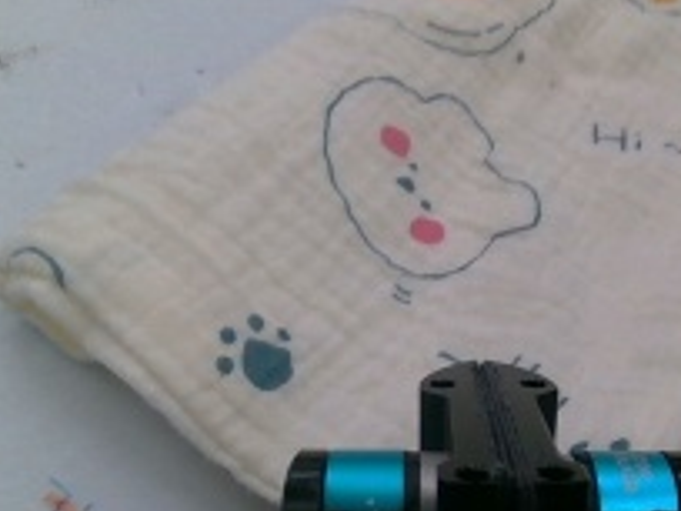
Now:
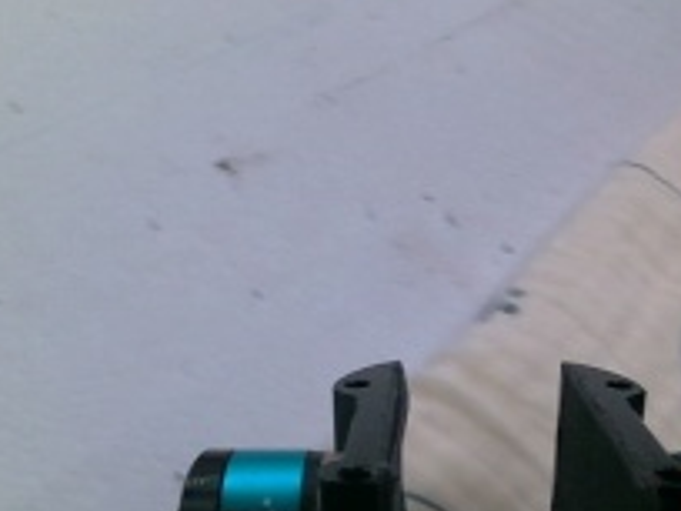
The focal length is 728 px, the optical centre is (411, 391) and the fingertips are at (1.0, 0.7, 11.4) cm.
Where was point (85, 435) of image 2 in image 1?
out of view
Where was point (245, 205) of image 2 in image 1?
[14, 92]
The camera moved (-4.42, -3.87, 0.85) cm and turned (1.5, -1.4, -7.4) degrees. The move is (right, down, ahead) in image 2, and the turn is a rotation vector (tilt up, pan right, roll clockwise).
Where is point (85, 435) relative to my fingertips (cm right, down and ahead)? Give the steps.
Match in image 1: out of view, so can't triangulate
Estimated depth: about 13.7 cm
Right of the camera = (x - centre x) * depth / focal length = (85 - 411) * 13.7 / 728 = -6.1 cm
Down from the camera = (y - centre y) * depth / focal length = (435 - 391) * 13.7 / 728 = 0.8 cm
Offset = (right, down, depth) - fingertips = (-6.1, 0.8, 13.7) - (1.0, 0.7, 11.4) = (-7.1, 0.1, 2.3) cm
Between the fingers? no
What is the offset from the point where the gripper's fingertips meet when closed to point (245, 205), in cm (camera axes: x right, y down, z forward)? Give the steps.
Match in image 1: (14, 92)
Lens distortion: small
Without the rotation = (14, 92) rotated by (-1.5, 1.4, 7.4) degrees = (80, 71)
Shift in x = 80 - 245 = -165 px
Pixels from centre = 80 - 411 = -331 px
Depth = (focal length * move right - pixels from centre * move ahead) / shift = (728 * (-4.42) - (-331) * 0.85) / (-165) = (-3217.76 - (-281.35)) / (-165) = -2936.41 / (-165) = 17.8 cm
Right of the camera = (x - centre x) * depth / focal length = (245 - 411) * 17.8 / 728 = -4.1 cm
Down from the camera = (y - centre y) * depth / focal length = (205 - 391) * 17.8 / 728 = -4.5 cm
Offset = (right, down, depth) - fingertips = (-4.1, -4.5, 17.8) - (1.0, 0.7, 11.4) = (-5.1, -5.2, 6.4) cm
Between the fingers? no
